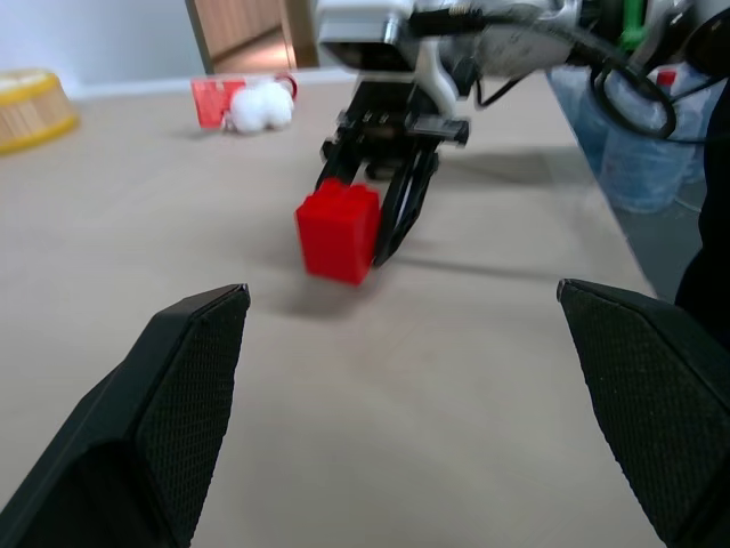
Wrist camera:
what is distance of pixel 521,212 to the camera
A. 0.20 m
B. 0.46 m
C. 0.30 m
C

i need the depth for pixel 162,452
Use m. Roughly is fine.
0.06 m.

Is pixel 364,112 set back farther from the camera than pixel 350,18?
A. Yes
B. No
A

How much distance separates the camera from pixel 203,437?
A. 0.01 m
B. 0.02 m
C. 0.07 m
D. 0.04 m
C

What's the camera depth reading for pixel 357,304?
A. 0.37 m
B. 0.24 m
B

